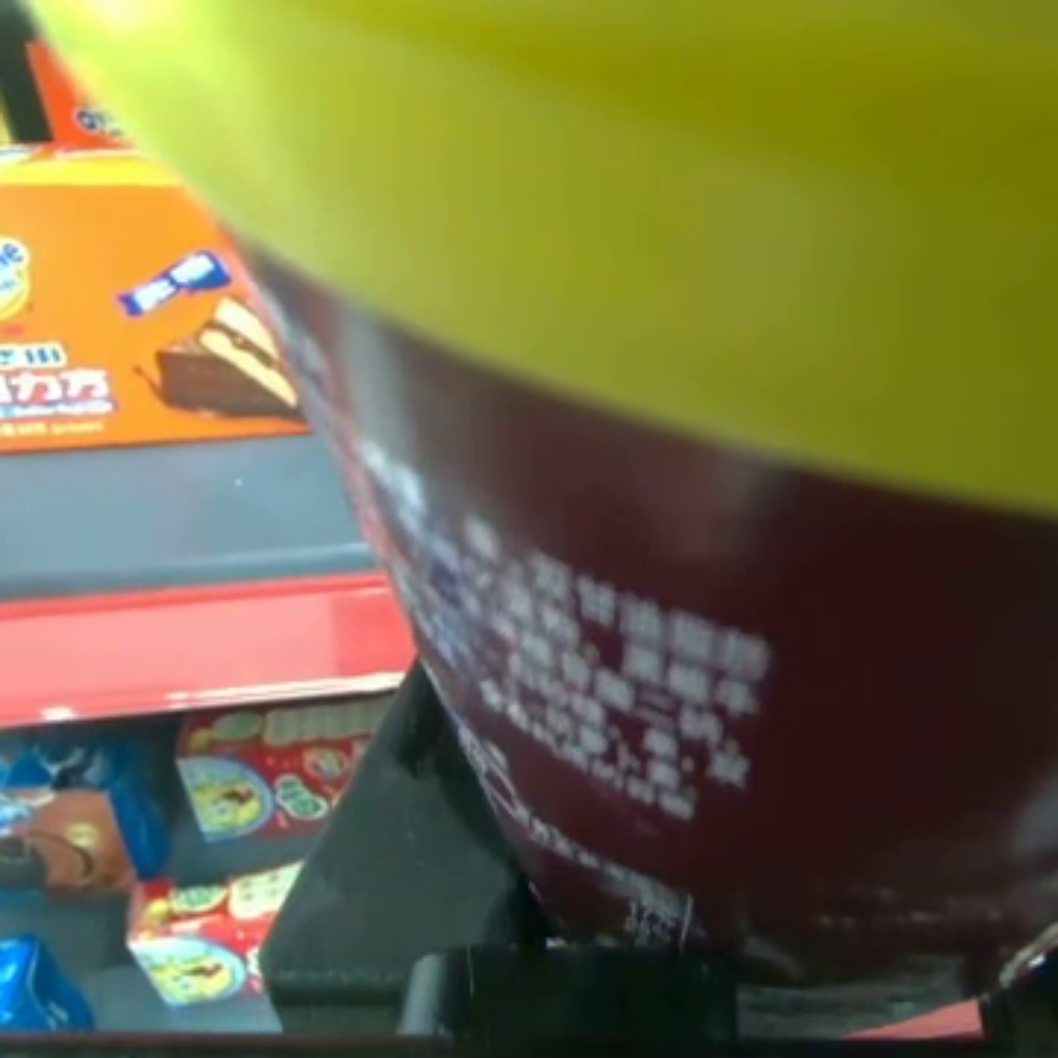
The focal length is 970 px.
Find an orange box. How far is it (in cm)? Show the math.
Pixel: (54, 283)
Opposite edges: (51, 145), (69, 445)
Span in the image = √((69 - 51)² + (445 - 145)²) = 301 px
True span ≈ 10.1 cm
Distance = focal length · true span / span in the image = 970 · 10.1 / 301 = 32.5 cm
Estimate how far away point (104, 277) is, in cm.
31.6
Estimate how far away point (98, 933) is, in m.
0.61
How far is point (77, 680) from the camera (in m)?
0.31
